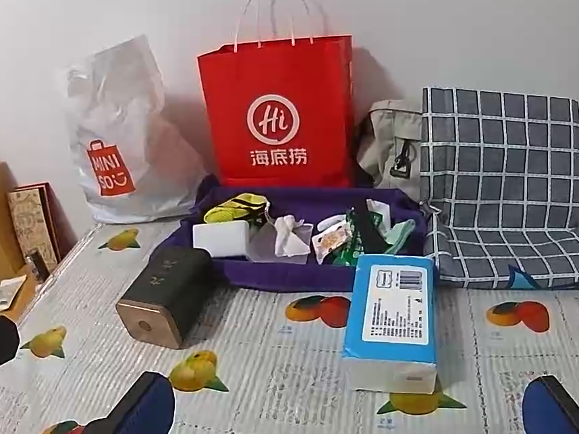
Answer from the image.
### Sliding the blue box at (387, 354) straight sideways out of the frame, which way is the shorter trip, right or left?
right

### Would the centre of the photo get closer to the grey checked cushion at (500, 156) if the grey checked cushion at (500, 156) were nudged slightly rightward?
no

